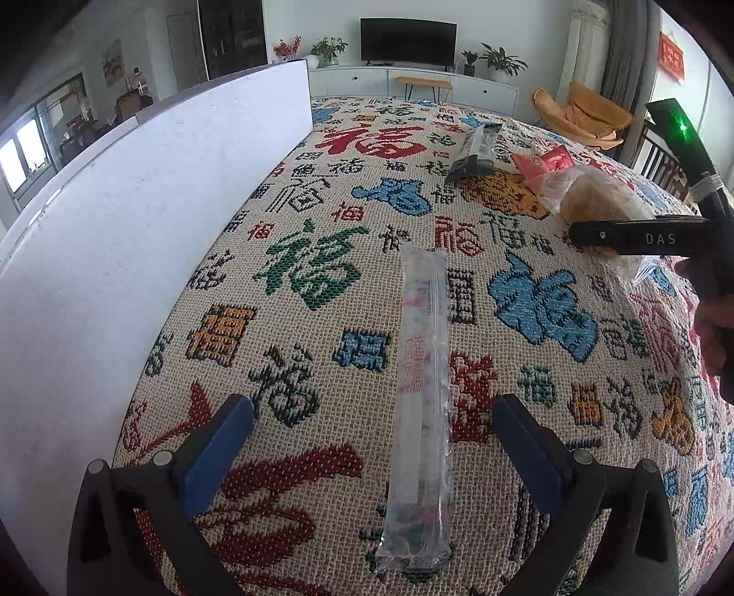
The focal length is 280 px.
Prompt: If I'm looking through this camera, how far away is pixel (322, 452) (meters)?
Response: 0.097

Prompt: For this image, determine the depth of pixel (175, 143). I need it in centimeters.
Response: 10.3

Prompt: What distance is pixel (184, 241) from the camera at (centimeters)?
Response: 13.7

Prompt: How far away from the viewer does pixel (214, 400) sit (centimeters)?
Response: 10.8

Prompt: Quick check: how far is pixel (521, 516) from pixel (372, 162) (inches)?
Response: 10.7

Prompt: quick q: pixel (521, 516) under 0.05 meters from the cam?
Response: no

